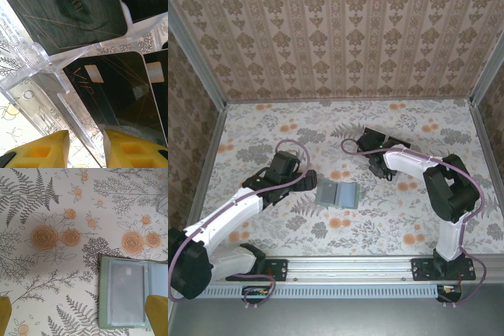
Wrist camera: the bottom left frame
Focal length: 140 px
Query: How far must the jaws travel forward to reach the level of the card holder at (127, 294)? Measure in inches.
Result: That'd be 3.4 inches.
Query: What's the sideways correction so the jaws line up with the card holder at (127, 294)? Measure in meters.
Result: Looks like 0.076 meters to the right.
